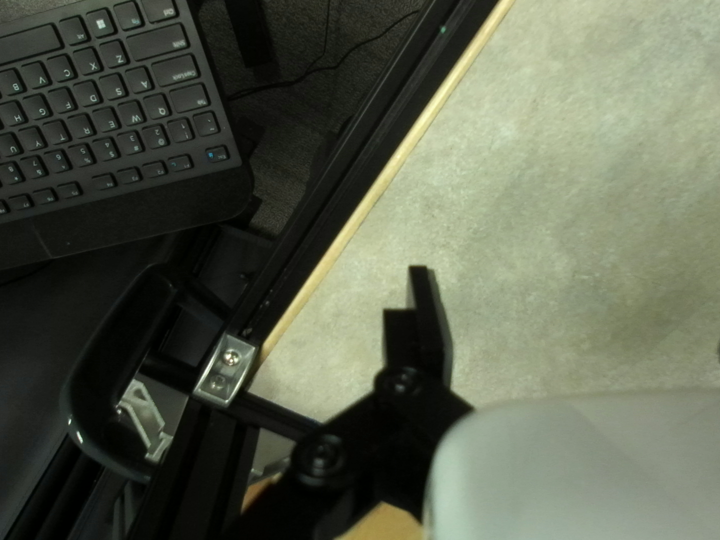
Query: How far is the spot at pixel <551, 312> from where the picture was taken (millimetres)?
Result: 268
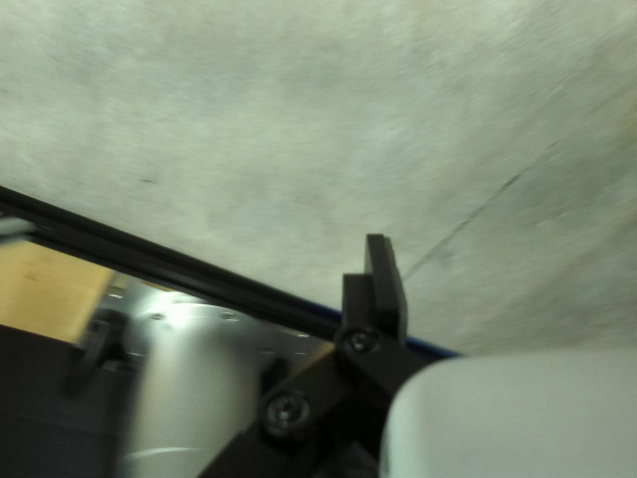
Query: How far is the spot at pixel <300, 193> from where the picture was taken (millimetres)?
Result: 324
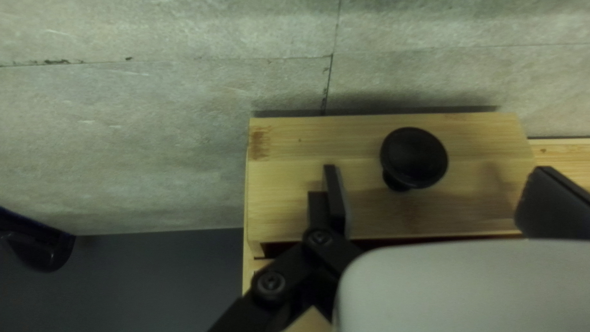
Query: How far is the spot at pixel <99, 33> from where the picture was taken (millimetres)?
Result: 138
